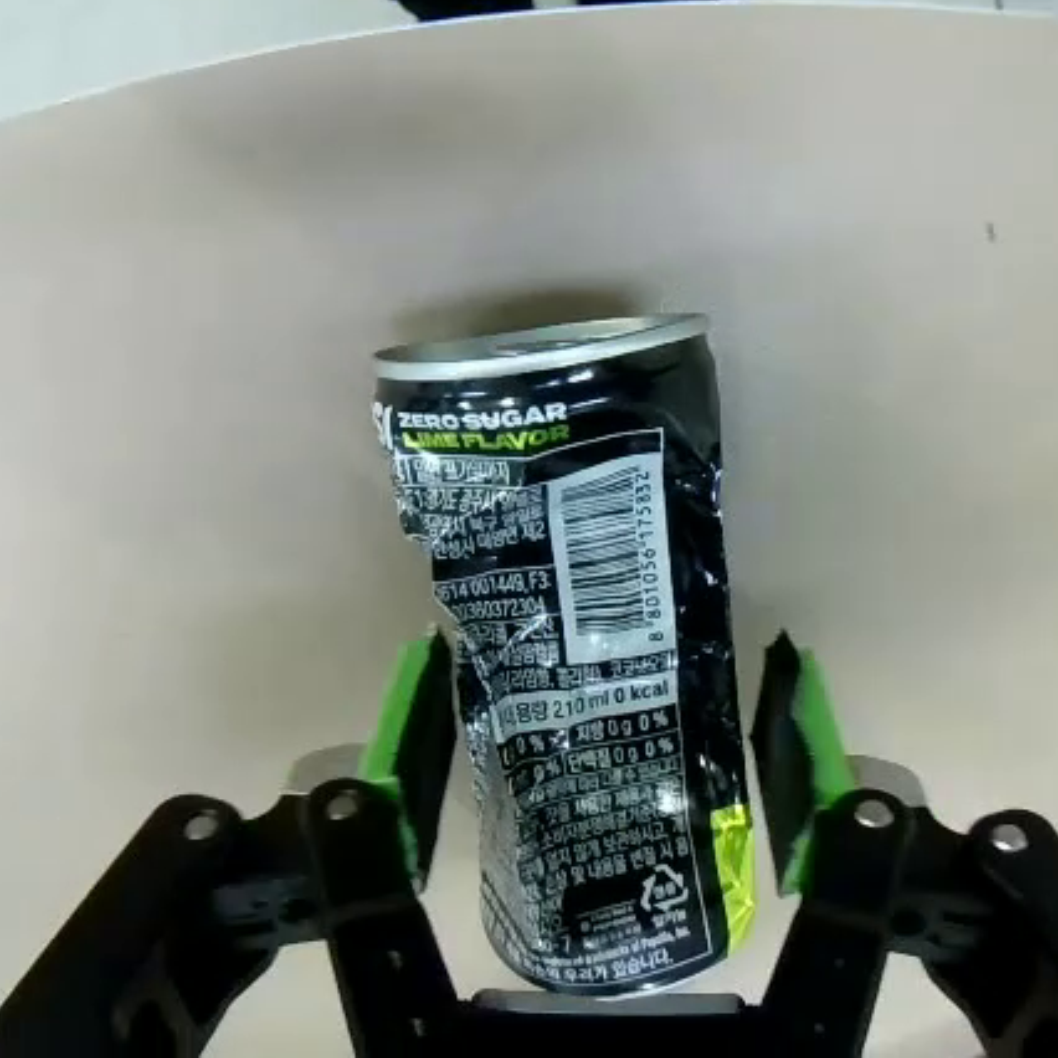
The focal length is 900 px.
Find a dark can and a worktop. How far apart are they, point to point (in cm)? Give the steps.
Dark can: pixel (574, 661), depth ≈ 12.8 cm
Worktop: pixel (43, 490), depth ≈ 15.9 cm
Gap in the image plane ≈ 10.5 cm
Depth gap = 15.9 - 12.8 = 3.1 cm
Total distance = sqrt(gap in the image plane^2 + depth gap^2) = sqrt(10.5^2 + 3.1^2) = 10.9 cm
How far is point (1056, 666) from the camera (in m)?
0.184
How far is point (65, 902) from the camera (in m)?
0.179
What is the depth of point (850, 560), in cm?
17.4
